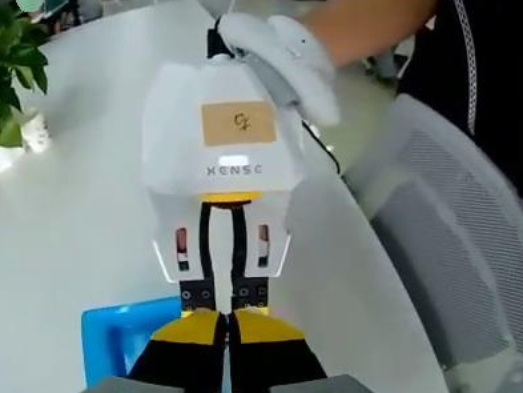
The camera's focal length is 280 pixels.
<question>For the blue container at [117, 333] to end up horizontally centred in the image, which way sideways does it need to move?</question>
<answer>Right</answer>
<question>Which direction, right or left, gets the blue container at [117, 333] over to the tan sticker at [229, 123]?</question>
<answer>Right</answer>
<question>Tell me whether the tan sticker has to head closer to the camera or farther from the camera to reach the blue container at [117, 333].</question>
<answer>Farther</answer>
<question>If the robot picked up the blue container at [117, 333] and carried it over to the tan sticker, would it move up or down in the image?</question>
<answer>Up</answer>
